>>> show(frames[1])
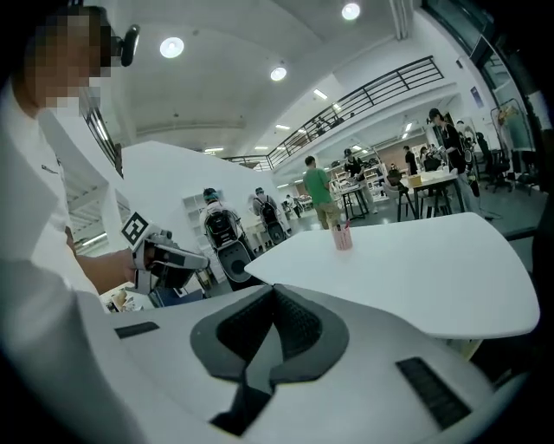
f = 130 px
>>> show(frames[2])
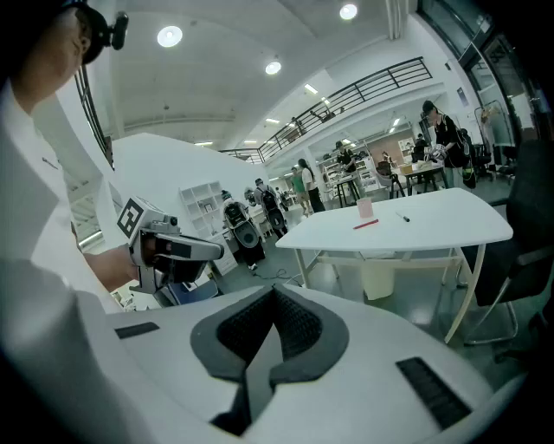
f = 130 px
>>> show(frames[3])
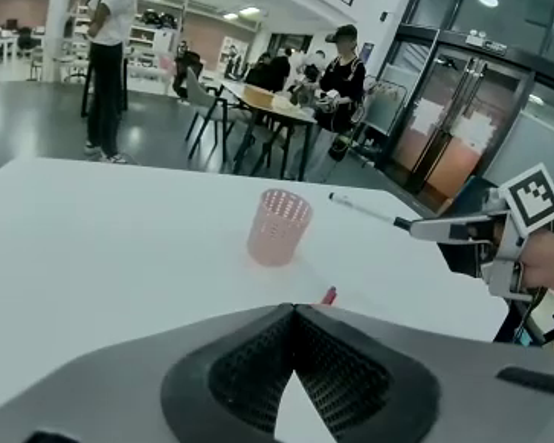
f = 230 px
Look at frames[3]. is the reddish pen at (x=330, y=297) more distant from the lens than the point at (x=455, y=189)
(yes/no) no
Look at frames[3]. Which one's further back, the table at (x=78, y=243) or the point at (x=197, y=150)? point at (x=197, y=150)
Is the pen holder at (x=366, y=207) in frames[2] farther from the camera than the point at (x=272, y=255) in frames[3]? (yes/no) yes
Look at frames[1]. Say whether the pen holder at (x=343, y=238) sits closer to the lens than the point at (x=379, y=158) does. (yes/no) yes
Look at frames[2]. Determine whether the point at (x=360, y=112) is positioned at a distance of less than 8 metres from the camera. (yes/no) yes
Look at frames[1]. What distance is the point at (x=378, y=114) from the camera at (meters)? 2.62
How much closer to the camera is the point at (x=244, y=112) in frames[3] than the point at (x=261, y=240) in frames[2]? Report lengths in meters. 1.09
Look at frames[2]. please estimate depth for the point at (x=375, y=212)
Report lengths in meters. 0.68
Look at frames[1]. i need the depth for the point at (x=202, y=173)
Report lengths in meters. 2.87
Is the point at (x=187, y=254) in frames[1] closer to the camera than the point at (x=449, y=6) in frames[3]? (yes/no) yes
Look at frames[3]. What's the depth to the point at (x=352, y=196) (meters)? 0.72
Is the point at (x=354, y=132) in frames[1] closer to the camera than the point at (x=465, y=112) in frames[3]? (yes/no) no
